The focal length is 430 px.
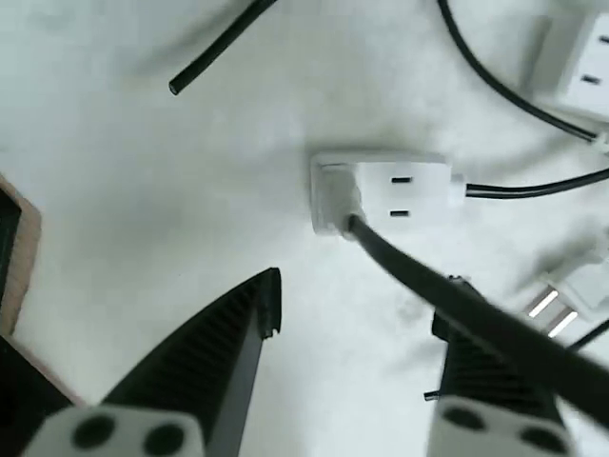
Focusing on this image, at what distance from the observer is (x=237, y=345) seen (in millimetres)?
100

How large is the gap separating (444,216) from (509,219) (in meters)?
0.032

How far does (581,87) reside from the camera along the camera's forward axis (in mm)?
134

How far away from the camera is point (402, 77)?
0.153 metres

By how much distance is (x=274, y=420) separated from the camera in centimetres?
19.5

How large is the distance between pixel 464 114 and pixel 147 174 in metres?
0.120

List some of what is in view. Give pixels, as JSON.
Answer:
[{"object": "thick black cable", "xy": [458, 295]}, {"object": "thin black wire", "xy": [534, 188]}]

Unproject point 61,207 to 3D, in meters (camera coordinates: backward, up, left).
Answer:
(-0.166, 0.008, 0.097)

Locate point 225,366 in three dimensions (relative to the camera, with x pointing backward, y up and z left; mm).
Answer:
(-93, -30, 19)

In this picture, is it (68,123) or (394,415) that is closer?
(68,123)

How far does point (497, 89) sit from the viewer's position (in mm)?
151

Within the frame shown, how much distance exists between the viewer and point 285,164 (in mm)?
162

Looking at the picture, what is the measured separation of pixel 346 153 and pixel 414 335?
0.275 ft

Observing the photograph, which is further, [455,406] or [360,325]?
[360,325]

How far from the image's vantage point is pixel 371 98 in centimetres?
15.5

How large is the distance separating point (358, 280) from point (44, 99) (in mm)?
135

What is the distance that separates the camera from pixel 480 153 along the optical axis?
0.162m
